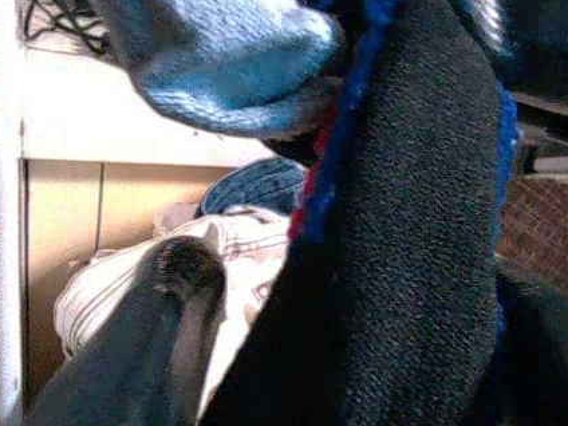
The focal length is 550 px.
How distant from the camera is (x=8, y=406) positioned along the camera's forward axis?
27.2 centimetres

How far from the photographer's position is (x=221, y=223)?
0.365 metres

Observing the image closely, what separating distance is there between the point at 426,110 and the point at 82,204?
0.422 meters

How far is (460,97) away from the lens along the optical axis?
0.252 feet

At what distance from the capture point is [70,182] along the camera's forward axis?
43.8 cm

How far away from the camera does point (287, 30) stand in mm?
73

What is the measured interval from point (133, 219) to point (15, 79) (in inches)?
11.22

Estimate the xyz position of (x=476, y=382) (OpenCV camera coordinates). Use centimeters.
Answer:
(2.5, 2.2, 7.0)

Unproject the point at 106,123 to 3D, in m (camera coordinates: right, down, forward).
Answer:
(-0.141, -0.070, 0.434)

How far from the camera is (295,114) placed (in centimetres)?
7.8

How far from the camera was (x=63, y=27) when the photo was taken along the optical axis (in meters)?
0.523

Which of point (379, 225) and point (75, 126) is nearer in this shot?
point (379, 225)

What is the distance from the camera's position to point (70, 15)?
532 millimetres

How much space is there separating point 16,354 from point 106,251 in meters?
0.220

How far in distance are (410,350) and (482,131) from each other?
33mm

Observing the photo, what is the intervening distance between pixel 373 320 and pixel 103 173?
16.32 inches

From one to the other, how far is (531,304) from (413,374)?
23 millimetres

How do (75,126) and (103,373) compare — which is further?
(75,126)

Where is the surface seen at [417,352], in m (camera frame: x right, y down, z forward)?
(0.017, 0.018, 0.068)

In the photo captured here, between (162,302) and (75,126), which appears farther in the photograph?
(75,126)

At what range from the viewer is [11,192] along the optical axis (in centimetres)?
22.0
